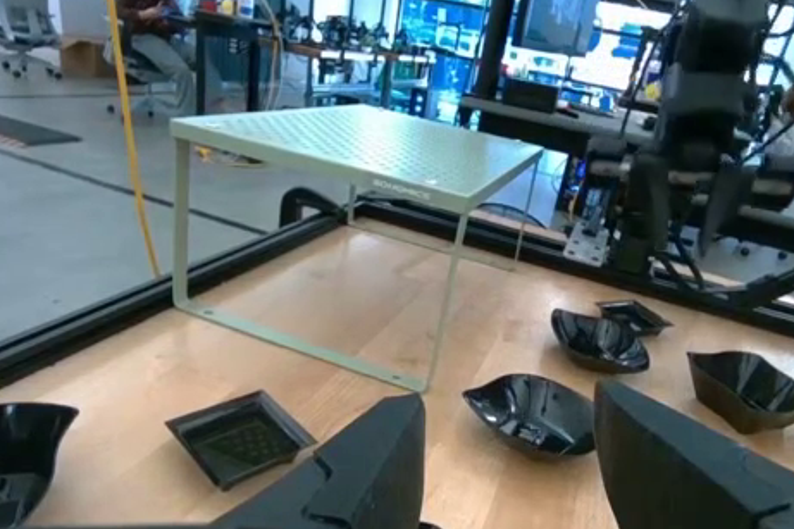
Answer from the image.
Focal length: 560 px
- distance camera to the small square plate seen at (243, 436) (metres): 0.33
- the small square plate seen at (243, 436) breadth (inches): 2
